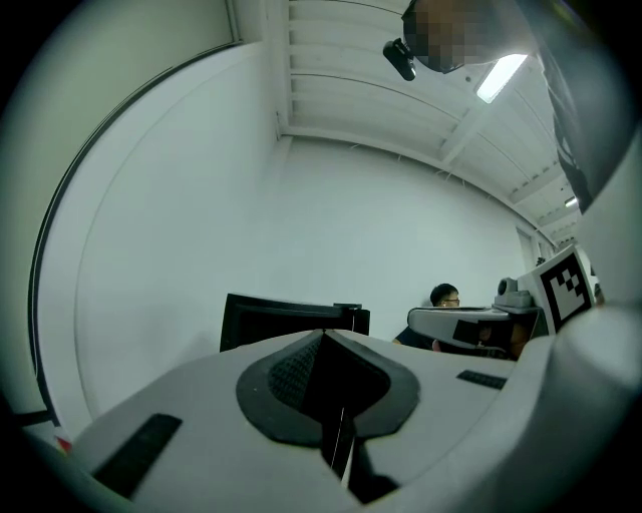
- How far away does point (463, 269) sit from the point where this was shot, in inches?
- roughly 49.9 in
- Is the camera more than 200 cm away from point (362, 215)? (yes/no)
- no
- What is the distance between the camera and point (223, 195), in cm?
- roughly 74.9 cm
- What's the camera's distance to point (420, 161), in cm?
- roughly 155.8 cm
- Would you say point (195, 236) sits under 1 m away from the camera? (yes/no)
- yes
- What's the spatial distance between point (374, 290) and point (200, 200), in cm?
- roughly 125.3 cm
